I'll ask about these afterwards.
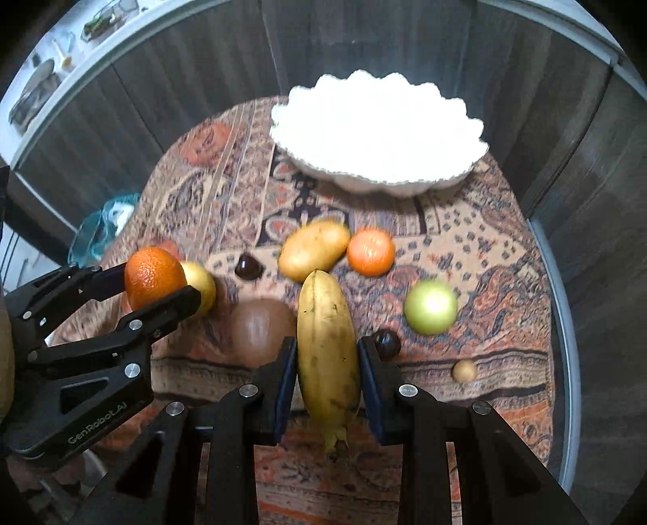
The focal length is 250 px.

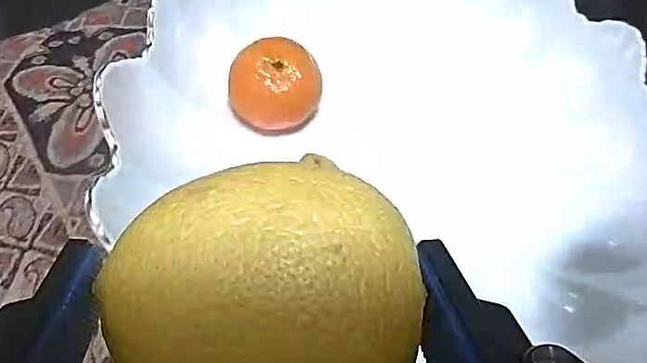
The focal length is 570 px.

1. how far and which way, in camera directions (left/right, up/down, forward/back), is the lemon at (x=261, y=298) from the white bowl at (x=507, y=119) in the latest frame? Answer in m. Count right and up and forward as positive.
-0.139, -0.020, -0.208
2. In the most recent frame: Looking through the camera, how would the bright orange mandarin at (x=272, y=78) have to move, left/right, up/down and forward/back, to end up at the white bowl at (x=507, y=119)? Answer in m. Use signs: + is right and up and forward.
+0.131, -0.021, +0.020
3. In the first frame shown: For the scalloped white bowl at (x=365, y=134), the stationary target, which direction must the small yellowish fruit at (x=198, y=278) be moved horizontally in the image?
right
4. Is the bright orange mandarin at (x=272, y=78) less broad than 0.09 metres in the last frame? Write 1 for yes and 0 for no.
1
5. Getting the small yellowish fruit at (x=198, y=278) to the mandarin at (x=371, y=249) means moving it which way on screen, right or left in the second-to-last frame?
right
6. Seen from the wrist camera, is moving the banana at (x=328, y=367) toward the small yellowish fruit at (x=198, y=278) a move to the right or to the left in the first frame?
left
